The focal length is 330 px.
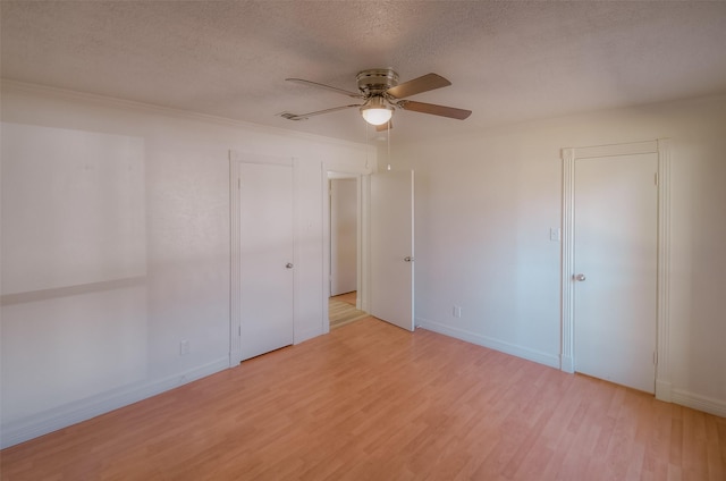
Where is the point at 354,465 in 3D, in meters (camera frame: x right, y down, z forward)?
(-0.05, 1.35, 1.97)

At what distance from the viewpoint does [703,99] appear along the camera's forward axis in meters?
2.42

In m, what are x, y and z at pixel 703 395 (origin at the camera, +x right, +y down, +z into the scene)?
(2.60, 1.18, 2.50)

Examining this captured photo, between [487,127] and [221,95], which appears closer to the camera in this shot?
[221,95]

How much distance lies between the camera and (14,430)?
218 centimetres

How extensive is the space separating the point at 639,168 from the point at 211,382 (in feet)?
13.4

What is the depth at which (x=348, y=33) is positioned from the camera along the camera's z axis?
61.5 inches

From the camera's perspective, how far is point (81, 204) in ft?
7.80

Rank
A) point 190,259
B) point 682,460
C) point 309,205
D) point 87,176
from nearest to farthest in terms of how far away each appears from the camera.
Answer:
point 682,460
point 87,176
point 190,259
point 309,205

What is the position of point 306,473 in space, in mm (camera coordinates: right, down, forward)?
(-327, 1359, 1912)

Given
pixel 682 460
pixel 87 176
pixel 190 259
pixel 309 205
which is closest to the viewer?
pixel 682 460

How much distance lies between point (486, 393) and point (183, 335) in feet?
8.78

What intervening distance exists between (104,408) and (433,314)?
3.31m

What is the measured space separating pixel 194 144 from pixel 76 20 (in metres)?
1.48

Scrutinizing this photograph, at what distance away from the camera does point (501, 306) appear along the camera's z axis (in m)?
3.51

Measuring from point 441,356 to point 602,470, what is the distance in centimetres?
160

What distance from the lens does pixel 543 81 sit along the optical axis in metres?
2.17

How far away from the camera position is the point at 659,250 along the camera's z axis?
2.60m

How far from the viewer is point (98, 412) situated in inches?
98.0

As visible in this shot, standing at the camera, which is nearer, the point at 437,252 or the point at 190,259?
the point at 190,259

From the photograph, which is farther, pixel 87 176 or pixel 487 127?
pixel 487 127

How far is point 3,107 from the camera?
2.11 metres

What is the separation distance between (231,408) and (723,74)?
405cm
